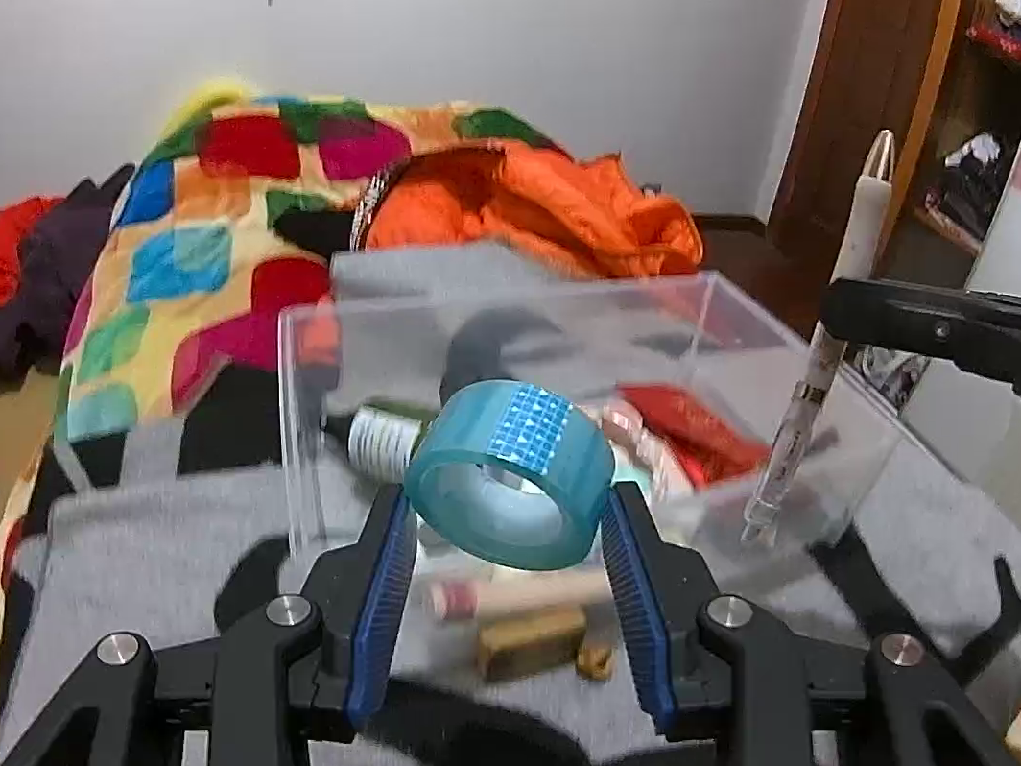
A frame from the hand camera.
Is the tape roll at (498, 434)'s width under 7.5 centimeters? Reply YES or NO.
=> YES
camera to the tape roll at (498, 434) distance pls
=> 10.4 centimeters
